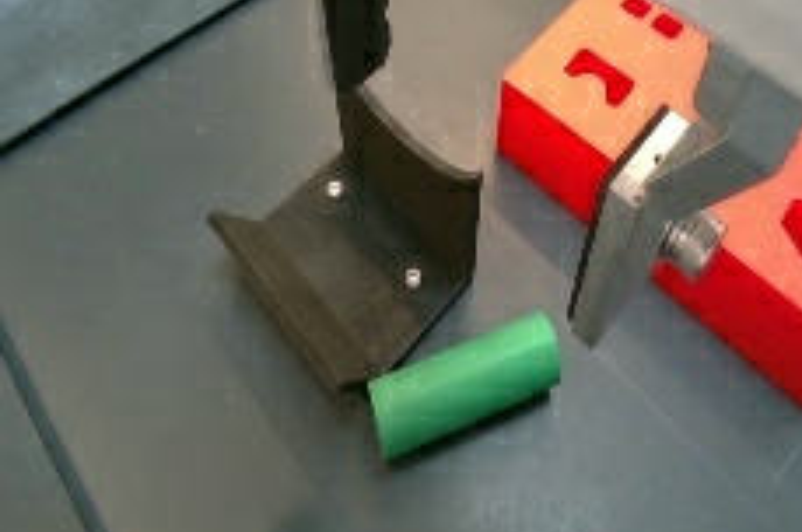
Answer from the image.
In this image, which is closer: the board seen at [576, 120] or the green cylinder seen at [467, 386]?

The green cylinder

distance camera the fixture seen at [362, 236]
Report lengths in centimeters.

34.9 centimeters

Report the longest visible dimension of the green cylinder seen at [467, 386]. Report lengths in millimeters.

101 millimeters

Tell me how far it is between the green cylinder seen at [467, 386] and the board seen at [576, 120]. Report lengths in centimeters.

14.5 centimeters

